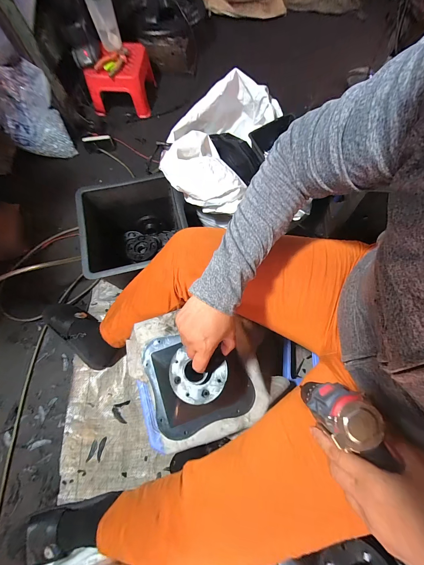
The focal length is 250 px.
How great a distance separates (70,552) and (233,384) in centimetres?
53.3

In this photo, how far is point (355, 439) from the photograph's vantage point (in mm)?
270

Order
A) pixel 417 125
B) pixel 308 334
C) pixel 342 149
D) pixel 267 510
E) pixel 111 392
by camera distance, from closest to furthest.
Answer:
pixel 417 125, pixel 342 149, pixel 267 510, pixel 308 334, pixel 111 392

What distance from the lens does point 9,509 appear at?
1.957ft

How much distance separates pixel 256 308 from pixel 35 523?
66.1 centimetres

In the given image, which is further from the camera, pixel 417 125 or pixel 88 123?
pixel 88 123

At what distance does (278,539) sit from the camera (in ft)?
0.965

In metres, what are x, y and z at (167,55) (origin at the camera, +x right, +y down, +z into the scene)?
(-0.203, -1.029, 1.111)

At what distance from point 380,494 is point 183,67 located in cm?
155.9

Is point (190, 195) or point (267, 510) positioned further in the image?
point (190, 195)

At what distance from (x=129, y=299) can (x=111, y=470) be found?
455mm

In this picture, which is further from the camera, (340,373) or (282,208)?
(340,373)

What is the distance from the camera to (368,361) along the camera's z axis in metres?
0.315

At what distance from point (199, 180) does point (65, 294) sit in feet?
1.820

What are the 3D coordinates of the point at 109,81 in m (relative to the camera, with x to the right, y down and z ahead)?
(-0.405, -0.793, 0.970)

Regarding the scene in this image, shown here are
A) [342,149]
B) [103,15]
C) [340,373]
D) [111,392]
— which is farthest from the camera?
[103,15]

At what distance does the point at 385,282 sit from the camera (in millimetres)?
231

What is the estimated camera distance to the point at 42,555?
20.30 inches

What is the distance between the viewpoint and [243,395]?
462mm

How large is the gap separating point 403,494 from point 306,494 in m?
0.128

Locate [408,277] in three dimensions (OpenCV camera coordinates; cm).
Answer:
(16.0, -0.4, 20.1)

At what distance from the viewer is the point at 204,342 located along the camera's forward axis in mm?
340

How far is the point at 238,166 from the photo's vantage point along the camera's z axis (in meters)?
0.614
